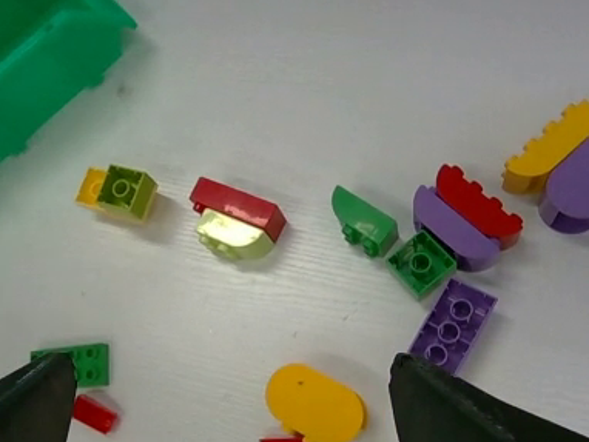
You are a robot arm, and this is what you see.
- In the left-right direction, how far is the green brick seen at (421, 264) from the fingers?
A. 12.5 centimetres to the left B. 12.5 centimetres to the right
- B.
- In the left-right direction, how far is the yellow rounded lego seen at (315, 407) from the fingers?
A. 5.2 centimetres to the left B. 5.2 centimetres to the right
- B.
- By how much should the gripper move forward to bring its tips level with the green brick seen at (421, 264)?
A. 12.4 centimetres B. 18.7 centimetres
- B.
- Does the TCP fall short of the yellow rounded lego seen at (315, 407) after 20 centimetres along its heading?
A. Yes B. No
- B.
